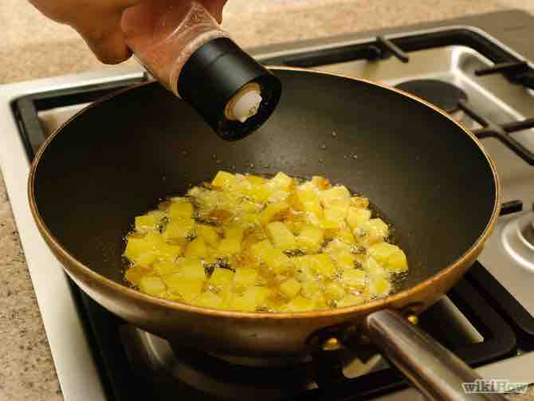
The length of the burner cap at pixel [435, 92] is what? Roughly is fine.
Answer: That's around 6 centimeters.
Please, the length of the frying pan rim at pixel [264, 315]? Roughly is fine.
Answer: It comes to about 25 centimeters.
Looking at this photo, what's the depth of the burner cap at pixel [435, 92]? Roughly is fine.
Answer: Its depth is about 89 centimeters.
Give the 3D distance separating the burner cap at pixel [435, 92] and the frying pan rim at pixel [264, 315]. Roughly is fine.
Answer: I get 40 centimeters.
